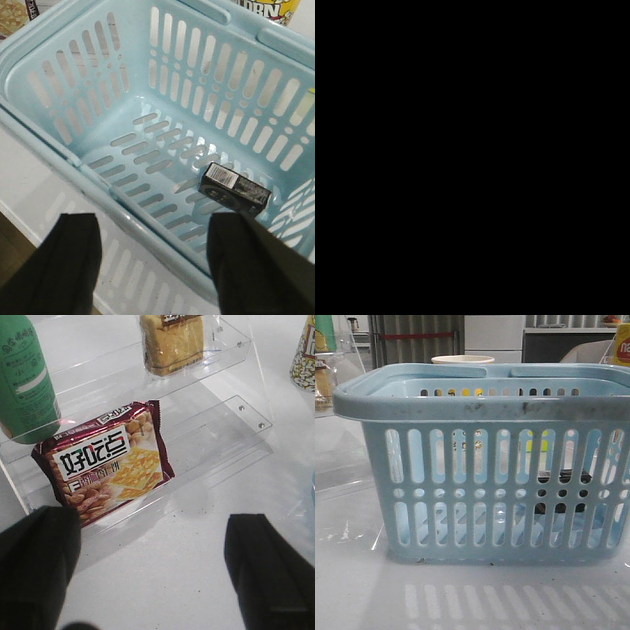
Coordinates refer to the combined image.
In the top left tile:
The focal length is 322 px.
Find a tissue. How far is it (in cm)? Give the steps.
Pixel: (234, 190)
Edge pixels: (203, 174), (265, 207)
Span in the image = √((265 - 203)² + (207 - 174)²) = 70 px
Real span ≈ 7.3 cm
Distance = focal length × real span / span in the image = 322 × 7.3 / 70 = 33.6 cm
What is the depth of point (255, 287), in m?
0.079
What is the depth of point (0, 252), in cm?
119.0
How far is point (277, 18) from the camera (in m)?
0.463
